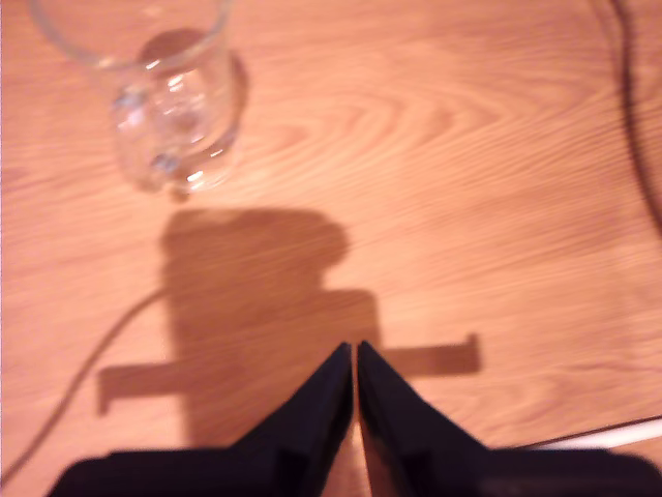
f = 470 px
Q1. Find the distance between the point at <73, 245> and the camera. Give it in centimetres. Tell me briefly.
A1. Close to 23.5 centimeters.

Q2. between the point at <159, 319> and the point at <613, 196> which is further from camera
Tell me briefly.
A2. The point at <613, 196>.

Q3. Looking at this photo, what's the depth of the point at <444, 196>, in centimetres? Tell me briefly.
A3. About 27.2 centimeters from the camera.

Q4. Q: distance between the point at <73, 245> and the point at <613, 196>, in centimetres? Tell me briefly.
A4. Approximately 30.6 centimeters.

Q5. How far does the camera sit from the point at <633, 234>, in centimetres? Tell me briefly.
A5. Approximately 28.3 centimeters.

